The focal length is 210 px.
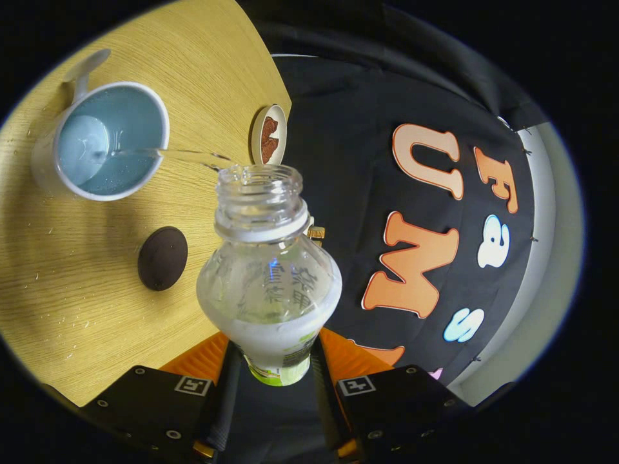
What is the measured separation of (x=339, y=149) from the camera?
0.660m

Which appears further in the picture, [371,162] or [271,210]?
[371,162]

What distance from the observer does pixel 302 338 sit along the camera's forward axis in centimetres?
8.0

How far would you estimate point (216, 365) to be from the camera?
0.079 metres

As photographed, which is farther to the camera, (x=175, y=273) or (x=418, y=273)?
(x=418, y=273)

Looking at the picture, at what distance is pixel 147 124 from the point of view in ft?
0.301

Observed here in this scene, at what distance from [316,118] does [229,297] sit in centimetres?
78.0

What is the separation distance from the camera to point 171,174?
0.216 metres

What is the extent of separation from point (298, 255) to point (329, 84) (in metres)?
0.915

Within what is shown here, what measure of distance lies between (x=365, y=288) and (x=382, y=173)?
1.410 ft

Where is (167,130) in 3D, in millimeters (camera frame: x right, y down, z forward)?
(-88, -79, 99)

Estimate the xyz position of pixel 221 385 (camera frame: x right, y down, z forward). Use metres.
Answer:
(-0.036, 0.078, 0.063)

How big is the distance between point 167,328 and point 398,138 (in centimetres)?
88.3

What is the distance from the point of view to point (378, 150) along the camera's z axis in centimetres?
65.1

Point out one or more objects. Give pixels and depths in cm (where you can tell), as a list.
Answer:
- thin clear stream (182, 153)
- white cup (108, 142)
- small round dish (269, 134): 46.8 cm
- wooden table (53, 283)
- dark round coaster (162, 258): 22.9 cm
- clear plastic bottle (269, 270)

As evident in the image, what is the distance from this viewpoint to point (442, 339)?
623mm

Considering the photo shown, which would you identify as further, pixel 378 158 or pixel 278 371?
pixel 378 158

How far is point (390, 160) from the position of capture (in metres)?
0.647
